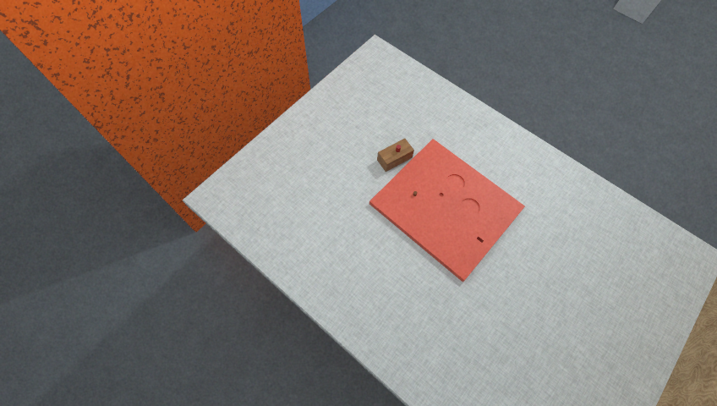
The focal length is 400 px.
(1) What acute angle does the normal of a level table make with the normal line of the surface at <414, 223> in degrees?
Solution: ~0°.
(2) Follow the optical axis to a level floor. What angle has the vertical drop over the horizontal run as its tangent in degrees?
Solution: ~65°.
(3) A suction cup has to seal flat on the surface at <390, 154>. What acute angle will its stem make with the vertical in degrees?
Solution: ~0°.
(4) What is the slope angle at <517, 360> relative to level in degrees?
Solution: ~0°.
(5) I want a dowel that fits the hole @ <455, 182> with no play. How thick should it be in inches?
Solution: ~1.4 in.
